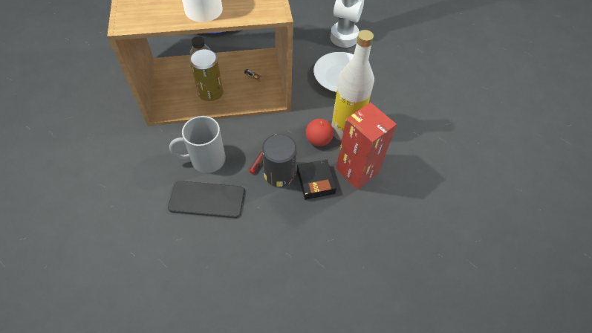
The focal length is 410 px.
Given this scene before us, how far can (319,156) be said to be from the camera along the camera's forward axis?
3.280 feet

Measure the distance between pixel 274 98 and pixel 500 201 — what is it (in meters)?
0.602

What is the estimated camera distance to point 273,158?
862mm

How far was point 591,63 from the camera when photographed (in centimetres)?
119.9

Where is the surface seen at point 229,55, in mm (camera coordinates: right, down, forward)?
(-188, -312, 1161)

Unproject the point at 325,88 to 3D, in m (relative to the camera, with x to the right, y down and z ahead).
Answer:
(0.081, -0.211, 1.117)

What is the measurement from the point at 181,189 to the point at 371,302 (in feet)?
1.550

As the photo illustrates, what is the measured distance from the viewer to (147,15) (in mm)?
831

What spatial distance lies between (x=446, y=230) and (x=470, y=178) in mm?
157

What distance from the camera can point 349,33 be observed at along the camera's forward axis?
1.182 meters

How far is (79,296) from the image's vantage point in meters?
0.812

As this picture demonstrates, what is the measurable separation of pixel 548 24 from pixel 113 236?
1389 millimetres

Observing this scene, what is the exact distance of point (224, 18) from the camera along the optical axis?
83.2cm

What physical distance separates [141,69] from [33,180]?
350 millimetres

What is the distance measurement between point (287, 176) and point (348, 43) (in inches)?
19.50

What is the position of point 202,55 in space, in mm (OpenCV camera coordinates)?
(-223, -265, 986)

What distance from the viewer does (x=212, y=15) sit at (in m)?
0.820

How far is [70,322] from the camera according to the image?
2.582 feet
